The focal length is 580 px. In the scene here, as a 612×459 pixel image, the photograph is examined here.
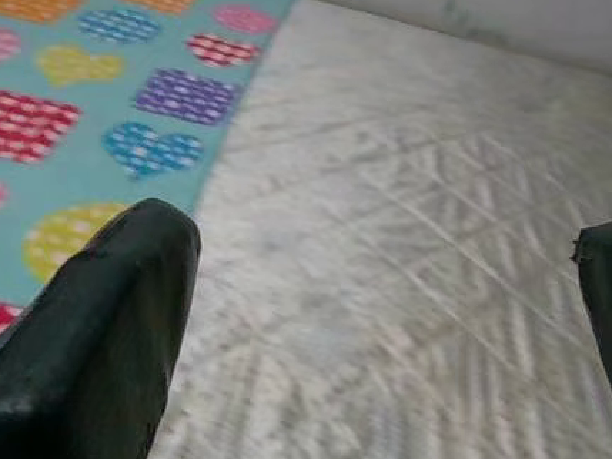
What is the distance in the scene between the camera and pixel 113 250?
0.08 meters

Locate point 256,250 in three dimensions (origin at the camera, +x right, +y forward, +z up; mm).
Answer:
(-55, 646, -23)

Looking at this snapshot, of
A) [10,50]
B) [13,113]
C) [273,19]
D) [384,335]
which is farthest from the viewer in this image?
[273,19]

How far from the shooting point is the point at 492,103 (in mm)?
1060

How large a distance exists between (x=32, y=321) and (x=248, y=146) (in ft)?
2.44

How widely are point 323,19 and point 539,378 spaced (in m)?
0.89

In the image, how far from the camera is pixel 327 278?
2.074 feet

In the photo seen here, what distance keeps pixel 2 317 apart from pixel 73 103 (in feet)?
1.21

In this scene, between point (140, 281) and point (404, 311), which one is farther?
point (404, 311)

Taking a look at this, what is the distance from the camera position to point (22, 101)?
2.521ft

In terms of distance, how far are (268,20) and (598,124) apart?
671 mm

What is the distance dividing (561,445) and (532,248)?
284 millimetres

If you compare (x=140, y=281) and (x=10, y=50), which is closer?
(x=140, y=281)

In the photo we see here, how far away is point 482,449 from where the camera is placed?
0.50m

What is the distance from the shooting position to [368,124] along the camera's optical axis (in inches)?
35.56

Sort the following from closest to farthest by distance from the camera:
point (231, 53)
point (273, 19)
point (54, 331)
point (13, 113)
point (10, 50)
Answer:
point (54, 331)
point (13, 113)
point (10, 50)
point (231, 53)
point (273, 19)

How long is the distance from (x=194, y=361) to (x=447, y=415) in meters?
0.23

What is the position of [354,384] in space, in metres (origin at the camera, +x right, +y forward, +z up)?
(0.045, 0.534, -0.141)

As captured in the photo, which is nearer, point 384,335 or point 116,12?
point 384,335

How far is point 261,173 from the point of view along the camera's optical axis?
0.76 m

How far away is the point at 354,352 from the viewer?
56.0 cm

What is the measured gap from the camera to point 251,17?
3.660 feet

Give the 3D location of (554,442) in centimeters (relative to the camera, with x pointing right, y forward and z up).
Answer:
(22.6, 52.0, -19.4)
